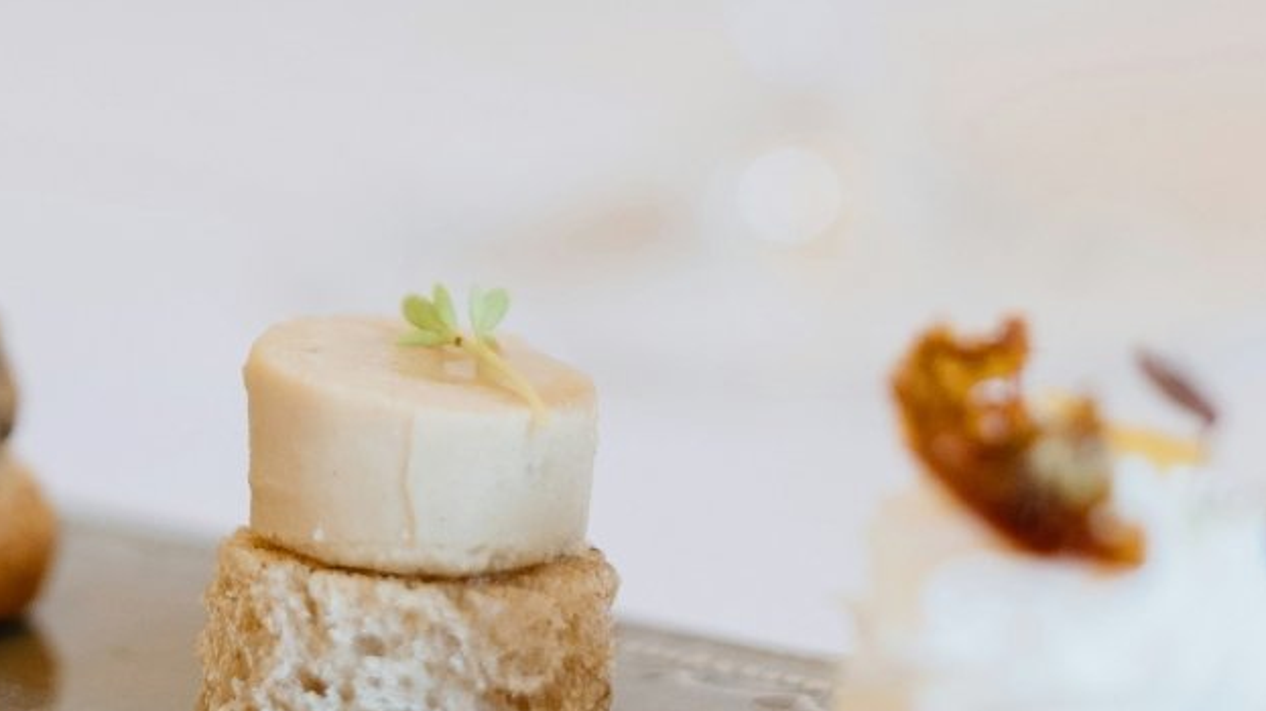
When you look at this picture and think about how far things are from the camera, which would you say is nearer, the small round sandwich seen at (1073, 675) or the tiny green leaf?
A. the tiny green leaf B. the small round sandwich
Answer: B
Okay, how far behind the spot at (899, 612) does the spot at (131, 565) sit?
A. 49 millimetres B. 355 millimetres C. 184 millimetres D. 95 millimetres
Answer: D
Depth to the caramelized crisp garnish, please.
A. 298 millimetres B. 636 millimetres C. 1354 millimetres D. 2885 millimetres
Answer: A
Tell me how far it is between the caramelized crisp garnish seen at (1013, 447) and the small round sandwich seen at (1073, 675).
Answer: 17 millimetres
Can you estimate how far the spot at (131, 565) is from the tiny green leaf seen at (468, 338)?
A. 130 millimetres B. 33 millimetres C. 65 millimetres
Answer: C
